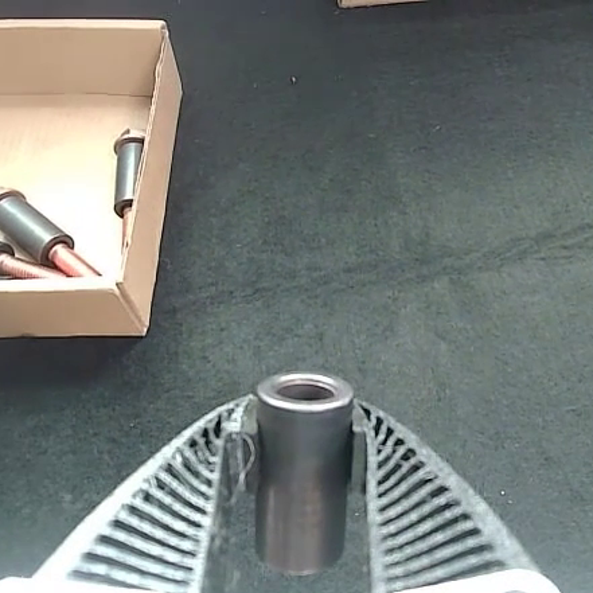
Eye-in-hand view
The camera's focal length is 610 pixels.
Measured end to end, the dark sleeve is approximately 4.1 centimetres.
The physical width of the dark sleeve comes out to 1.8 centimetres.
The dark sleeve appears at a camera distance of 11.9 centimetres.
